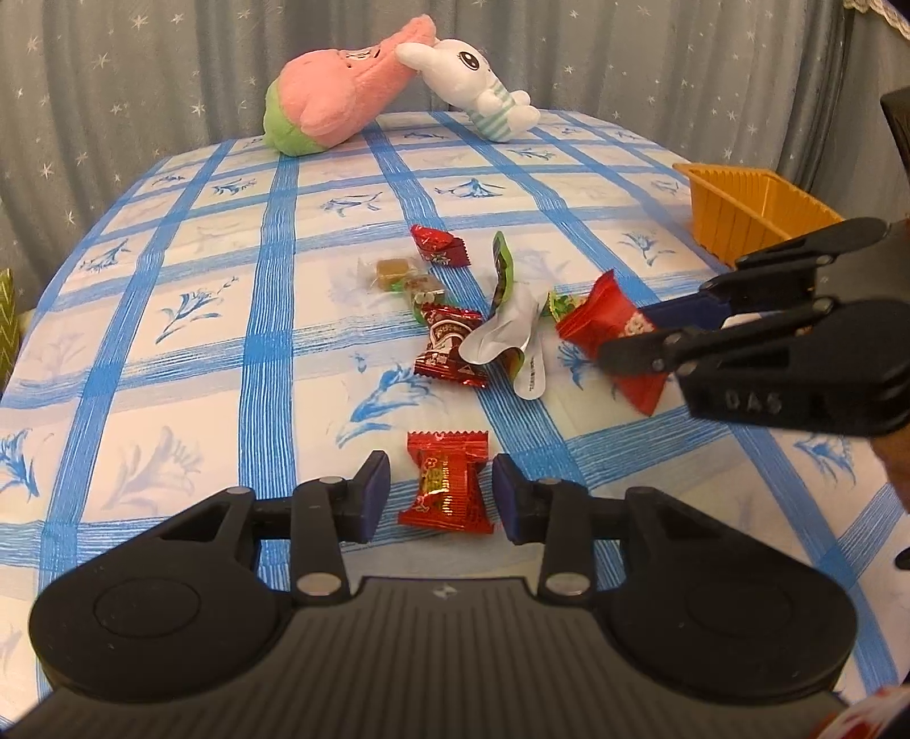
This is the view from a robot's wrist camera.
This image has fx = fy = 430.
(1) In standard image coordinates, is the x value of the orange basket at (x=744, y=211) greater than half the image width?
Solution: Yes
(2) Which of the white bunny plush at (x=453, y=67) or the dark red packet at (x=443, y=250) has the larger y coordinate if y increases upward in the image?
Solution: The white bunny plush
